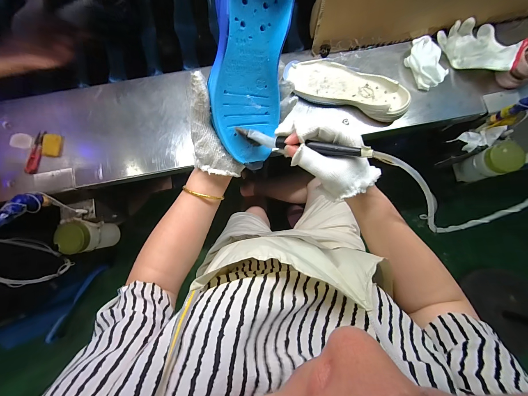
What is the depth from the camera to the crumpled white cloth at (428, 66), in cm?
56.6
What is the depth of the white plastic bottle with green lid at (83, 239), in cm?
62.4
